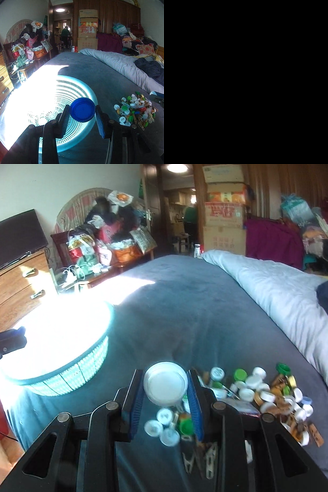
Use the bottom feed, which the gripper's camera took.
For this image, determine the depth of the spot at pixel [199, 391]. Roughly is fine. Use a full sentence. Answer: The spot at pixel [199, 391] appears at a camera distance of 9 cm.
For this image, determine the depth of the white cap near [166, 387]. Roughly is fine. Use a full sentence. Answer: The white cap near [166, 387] appears at a camera distance of 11 cm.
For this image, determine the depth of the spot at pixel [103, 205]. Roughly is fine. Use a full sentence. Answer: The spot at pixel [103, 205] appears at a camera distance of 138 cm.
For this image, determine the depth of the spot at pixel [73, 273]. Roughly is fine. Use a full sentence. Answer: The spot at pixel [73, 273] appears at a camera distance of 130 cm.
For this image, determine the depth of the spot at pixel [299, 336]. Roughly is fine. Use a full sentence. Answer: The spot at pixel [299, 336] appears at a camera distance of 36 cm.
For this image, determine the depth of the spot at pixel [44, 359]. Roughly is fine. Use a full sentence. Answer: The spot at pixel [44, 359] appears at a camera distance of 39 cm.
